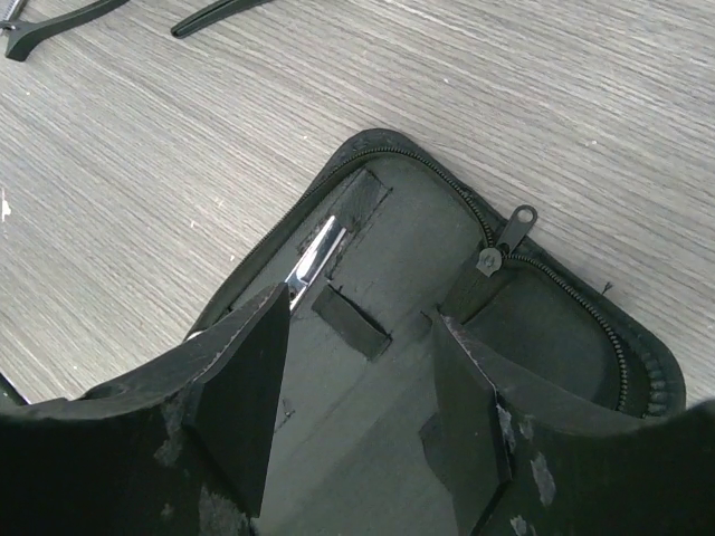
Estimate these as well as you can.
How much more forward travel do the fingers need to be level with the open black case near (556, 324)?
Roughly 32 mm.
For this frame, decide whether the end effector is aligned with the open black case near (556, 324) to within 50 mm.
No.
